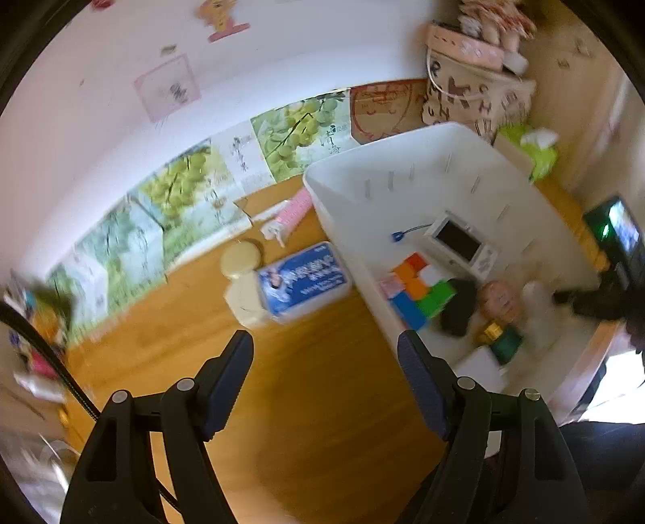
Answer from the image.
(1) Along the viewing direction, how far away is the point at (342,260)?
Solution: Depth: 0.255 meters.
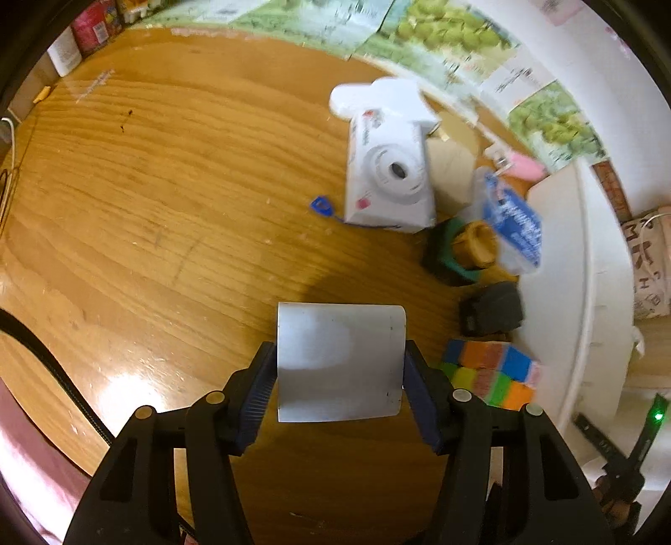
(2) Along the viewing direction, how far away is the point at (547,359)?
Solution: Depth: 0.127 meters.
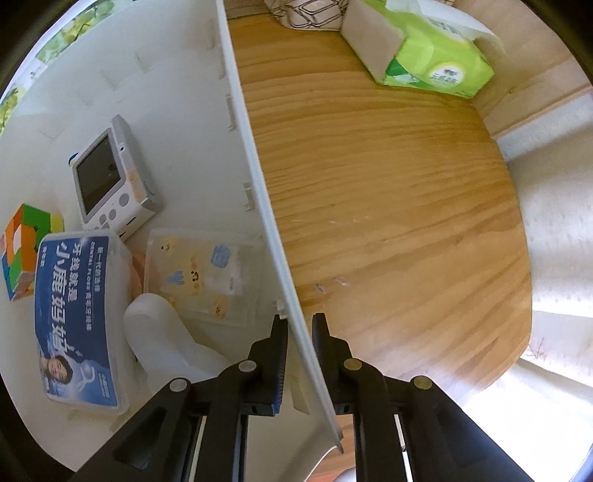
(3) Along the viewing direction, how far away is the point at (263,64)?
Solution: Depth: 0.143 meters.
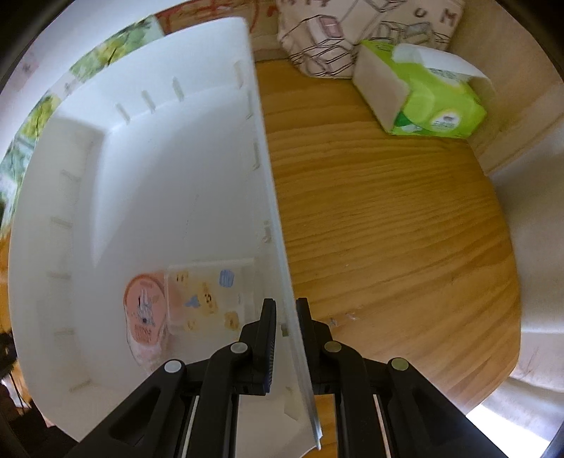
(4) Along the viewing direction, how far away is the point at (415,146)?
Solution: Depth: 0.173 meters.
